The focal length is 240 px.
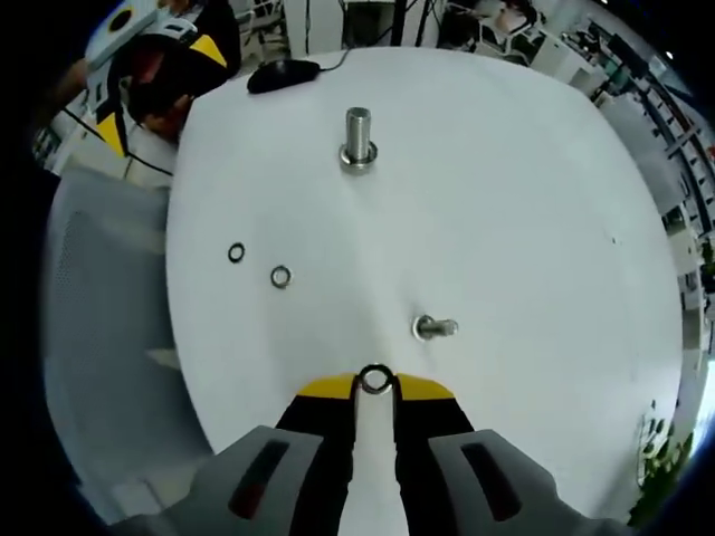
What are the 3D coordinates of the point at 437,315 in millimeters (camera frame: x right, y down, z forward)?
(59, 34, 186)

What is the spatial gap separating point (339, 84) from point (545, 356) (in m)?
0.42

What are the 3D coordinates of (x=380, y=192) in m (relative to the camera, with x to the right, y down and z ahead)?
(0.014, -0.075, 0.211)

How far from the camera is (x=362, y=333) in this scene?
18.1cm

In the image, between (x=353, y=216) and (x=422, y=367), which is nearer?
(x=422, y=367)

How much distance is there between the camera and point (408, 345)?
0.18 metres

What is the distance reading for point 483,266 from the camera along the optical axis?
0.646ft

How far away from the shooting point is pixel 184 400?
16.1cm

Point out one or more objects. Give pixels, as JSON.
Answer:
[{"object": "held washer", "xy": [375, 366]}]

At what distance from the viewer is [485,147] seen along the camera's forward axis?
23.3 centimetres

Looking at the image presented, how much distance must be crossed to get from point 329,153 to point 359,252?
114 mm

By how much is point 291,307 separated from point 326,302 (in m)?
0.03

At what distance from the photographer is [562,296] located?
192 mm

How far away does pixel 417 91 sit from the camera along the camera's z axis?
25.6 cm

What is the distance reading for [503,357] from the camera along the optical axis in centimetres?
17.8

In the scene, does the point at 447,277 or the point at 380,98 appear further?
the point at 380,98

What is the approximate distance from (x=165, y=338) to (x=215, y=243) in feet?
0.39
